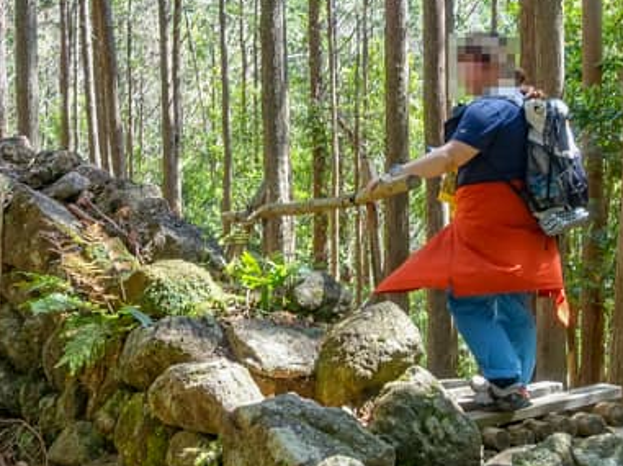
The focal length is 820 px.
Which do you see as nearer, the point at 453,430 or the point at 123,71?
the point at 453,430

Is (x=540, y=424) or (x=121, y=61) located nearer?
(x=540, y=424)

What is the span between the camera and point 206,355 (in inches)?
155

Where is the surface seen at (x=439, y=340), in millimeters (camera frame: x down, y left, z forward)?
(1119, -1319, 8783)

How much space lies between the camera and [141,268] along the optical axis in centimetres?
465

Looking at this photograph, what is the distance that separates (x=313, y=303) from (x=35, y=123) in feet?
22.2

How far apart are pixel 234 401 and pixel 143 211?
2501 mm

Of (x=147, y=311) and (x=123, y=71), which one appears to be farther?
(x=123, y=71)

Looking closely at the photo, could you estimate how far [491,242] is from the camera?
3.77m

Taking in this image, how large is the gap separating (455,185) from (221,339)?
1374 mm

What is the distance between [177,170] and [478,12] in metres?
21.4

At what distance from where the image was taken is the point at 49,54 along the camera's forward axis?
4311cm

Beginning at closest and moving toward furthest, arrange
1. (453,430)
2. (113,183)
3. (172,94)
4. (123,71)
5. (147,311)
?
(453,430) → (147,311) → (113,183) → (172,94) → (123,71)

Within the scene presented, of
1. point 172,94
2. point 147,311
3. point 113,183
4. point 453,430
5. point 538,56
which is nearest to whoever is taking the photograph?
point 453,430

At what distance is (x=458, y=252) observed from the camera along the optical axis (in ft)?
12.5

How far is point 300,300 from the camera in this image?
4728 mm

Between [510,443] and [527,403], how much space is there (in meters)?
0.20

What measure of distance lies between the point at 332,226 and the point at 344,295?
10409mm

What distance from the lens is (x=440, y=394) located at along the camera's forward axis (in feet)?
11.4

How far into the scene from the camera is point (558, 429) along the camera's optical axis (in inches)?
149

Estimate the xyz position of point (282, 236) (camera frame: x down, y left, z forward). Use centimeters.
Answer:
(3, 33, 910)

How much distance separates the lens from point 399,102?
26.8 ft

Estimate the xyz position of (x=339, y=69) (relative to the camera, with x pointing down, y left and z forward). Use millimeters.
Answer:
(-5231, -881, 26056)
